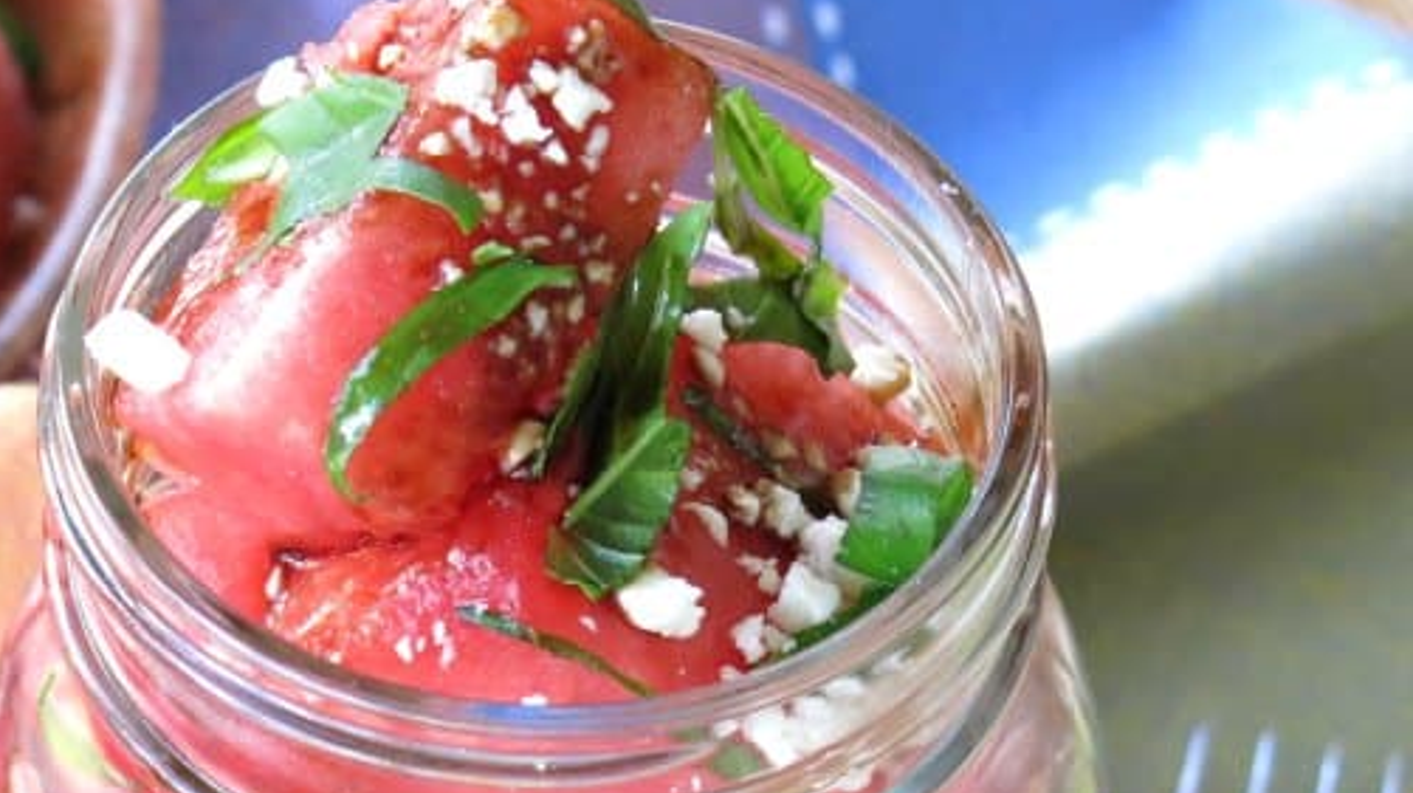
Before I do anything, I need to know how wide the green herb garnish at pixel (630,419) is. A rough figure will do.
10 mm

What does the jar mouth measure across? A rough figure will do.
78 mm

